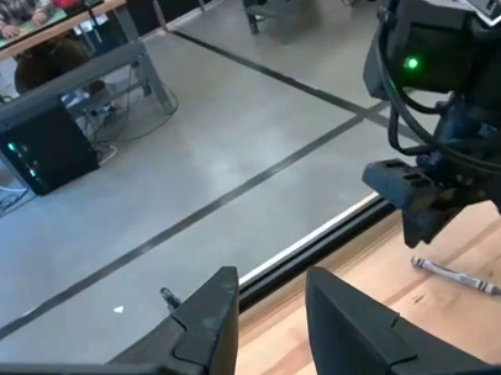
**Give me the fingertip distance to the grey-tipped white crayon. I need it in inches. Tell me briefly.**
The Euclidean distance from the gripper fingertips to the grey-tipped white crayon is 14.2 inches.

